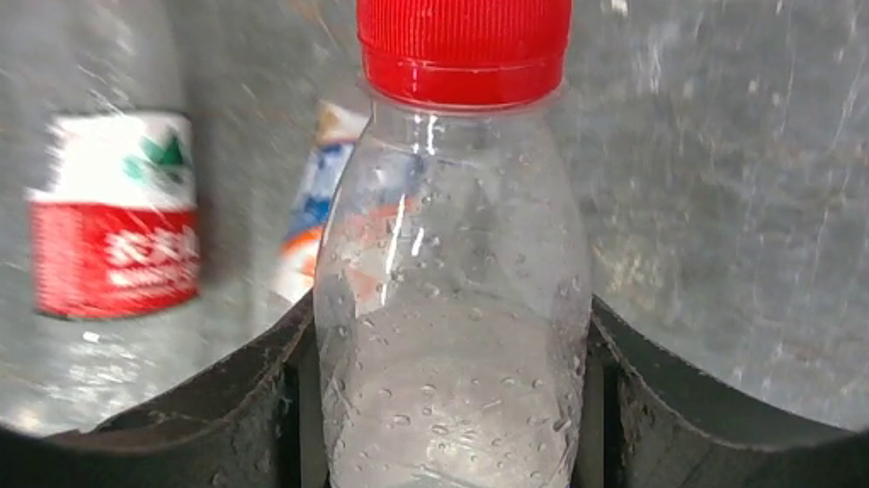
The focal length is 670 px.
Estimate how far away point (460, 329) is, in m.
0.098
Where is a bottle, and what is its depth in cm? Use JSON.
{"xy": [451, 293], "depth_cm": 9.8}
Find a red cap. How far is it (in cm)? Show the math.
Pixel: (461, 21)
Edge pixels: (357, 24), (568, 24)
Span in the image = 568 − 357 = 211 px
Physical span ≈ 3.0 cm
Distance = focal length × physical span ÷ span in the image = 670 × 3.0 ÷ 211 = 9.5 cm
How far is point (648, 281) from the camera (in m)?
0.282
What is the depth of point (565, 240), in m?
0.104
